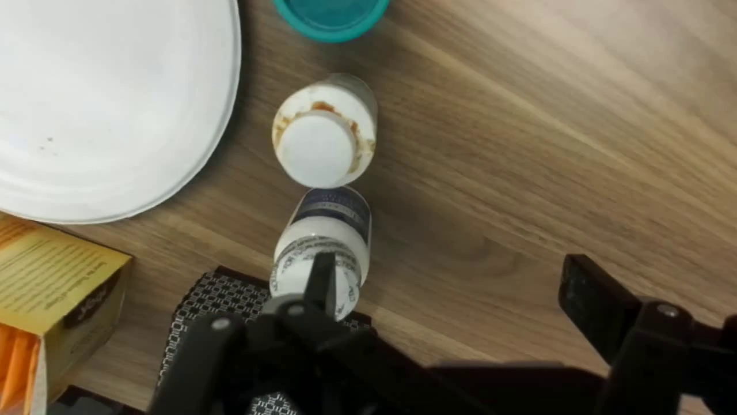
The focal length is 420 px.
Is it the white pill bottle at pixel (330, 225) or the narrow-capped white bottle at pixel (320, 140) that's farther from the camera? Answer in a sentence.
Of the white pill bottle at pixel (330, 225) and the narrow-capped white bottle at pixel (320, 140), the one sitting further away is the white pill bottle.
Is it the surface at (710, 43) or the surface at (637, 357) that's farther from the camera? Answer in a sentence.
Of the surface at (710, 43) and the surface at (637, 357), the one sitting further away is the surface at (710, 43).
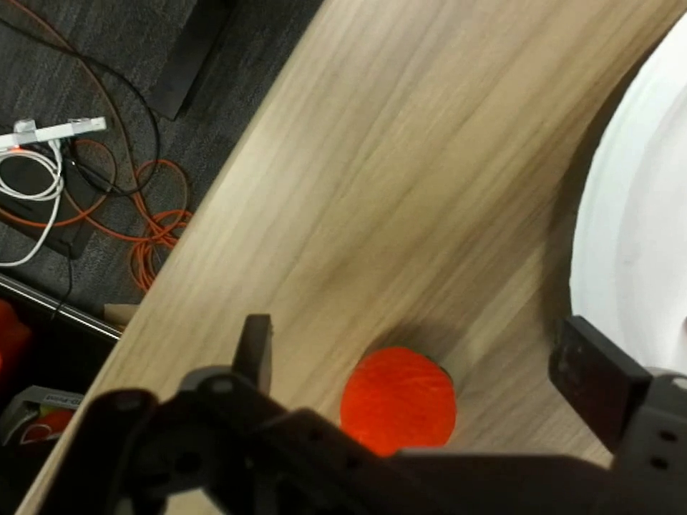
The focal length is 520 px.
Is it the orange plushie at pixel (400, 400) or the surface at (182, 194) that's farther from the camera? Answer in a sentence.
Of the orange plushie at pixel (400, 400) and the surface at (182, 194), the one sitting further away is the surface at (182, 194).
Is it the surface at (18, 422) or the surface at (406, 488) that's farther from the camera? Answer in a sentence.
Of the surface at (18, 422) and the surface at (406, 488), the one sitting further away is the surface at (18, 422).
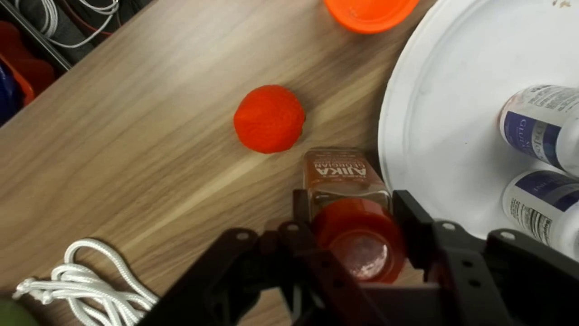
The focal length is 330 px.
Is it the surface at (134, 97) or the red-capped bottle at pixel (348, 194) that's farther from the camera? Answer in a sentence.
Of the surface at (134, 97) and the red-capped bottle at pixel (348, 194), the one sitting further away is the surface at (134, 97).
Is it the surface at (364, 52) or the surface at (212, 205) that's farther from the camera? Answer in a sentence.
Of the surface at (364, 52) and the surface at (212, 205), the one sitting further away is the surface at (212, 205).
